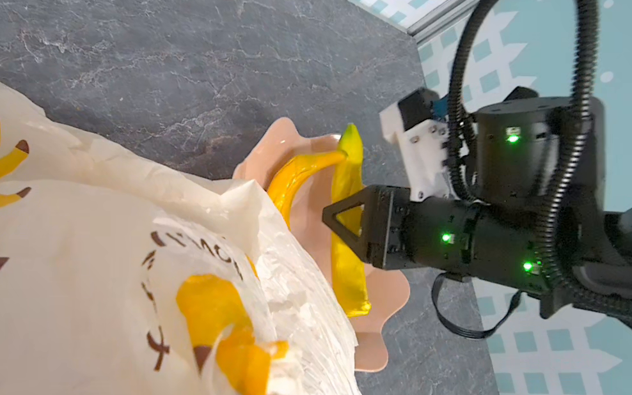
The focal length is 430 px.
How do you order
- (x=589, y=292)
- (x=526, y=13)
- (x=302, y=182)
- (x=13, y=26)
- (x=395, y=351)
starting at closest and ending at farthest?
(x=589, y=292) → (x=13, y=26) → (x=302, y=182) → (x=395, y=351) → (x=526, y=13)

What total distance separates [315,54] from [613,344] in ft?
1.875

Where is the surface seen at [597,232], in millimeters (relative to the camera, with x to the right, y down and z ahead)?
(161, 20, 286)

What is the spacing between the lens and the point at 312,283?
0.256 metres

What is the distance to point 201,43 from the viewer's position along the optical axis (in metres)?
0.480

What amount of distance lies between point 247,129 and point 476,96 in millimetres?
525

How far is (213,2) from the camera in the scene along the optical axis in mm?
513

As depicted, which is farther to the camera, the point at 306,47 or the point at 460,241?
the point at 306,47

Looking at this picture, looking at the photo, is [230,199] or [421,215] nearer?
[230,199]

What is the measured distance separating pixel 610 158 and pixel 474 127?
503mm

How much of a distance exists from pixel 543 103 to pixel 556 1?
1.967 ft

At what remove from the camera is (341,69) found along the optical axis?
0.674 meters

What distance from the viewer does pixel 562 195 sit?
0.946ft

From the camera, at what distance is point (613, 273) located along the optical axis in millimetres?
280

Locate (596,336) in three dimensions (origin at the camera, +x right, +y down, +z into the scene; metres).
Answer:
(0.396, 0.191, 0.697)

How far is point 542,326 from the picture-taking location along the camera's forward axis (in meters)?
0.744

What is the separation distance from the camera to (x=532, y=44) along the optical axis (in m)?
0.804

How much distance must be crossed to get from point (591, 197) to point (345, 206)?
18.5 cm

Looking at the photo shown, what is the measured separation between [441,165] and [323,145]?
155 millimetres

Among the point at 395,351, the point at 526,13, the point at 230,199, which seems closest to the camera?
the point at 230,199

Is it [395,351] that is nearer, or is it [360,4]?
[395,351]

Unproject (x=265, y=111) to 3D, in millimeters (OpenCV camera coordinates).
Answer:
(-65, -98, 525)

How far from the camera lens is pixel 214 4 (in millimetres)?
514
